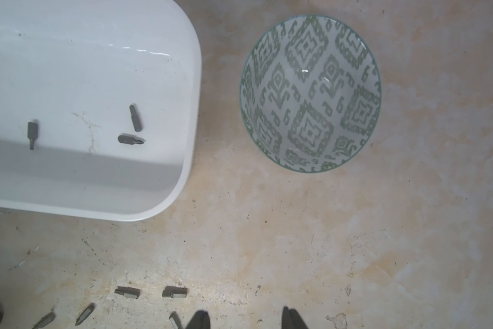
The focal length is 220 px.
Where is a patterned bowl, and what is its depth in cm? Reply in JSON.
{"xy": [311, 90], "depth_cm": 22.5}
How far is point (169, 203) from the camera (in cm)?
17.2
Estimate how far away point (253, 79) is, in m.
0.20
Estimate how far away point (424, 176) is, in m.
0.25
